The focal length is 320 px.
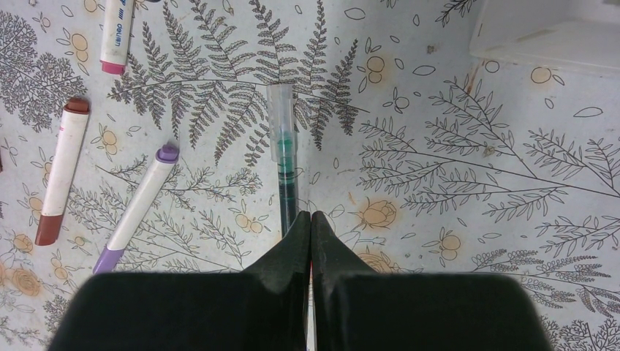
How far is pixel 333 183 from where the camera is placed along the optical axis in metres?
0.19

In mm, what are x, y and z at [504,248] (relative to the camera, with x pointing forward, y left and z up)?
(178, -109, -40)

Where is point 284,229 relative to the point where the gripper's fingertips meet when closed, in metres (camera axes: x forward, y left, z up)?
(0.046, 0.017, -0.013)

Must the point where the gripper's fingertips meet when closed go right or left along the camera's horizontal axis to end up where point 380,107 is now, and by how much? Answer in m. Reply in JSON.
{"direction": "right", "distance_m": 0.037}

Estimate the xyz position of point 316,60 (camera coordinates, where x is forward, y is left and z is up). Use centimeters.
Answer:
(16.9, -0.2, 6.4)

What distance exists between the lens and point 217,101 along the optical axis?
7.37 inches

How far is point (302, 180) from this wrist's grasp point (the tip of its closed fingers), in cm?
4.5

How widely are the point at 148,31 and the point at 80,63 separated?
56 mm

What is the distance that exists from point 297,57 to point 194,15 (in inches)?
2.50

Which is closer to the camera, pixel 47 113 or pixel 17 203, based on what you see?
pixel 47 113

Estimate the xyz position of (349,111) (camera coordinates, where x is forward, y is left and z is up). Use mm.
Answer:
(174, -20, 37)

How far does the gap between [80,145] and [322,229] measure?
19.5cm

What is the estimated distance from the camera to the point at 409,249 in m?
0.19

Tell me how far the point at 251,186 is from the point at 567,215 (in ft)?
0.58

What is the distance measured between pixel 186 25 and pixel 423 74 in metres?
0.13

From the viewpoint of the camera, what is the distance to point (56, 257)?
0.25 metres

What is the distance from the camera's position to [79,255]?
0.813 ft

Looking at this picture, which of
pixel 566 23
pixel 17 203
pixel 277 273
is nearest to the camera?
pixel 277 273

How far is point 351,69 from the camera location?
0.548ft

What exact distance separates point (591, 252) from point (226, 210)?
0.21m

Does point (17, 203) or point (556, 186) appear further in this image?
point (17, 203)

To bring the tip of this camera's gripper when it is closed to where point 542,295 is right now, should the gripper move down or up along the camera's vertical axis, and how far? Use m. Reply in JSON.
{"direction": "down", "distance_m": 0.049}

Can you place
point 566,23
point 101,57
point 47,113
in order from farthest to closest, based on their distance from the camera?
point 47,113 → point 101,57 → point 566,23

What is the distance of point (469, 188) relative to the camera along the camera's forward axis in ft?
0.56

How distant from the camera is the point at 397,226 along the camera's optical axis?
187 millimetres

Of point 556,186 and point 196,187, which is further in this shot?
point 196,187

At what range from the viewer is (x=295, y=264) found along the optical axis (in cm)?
8.4
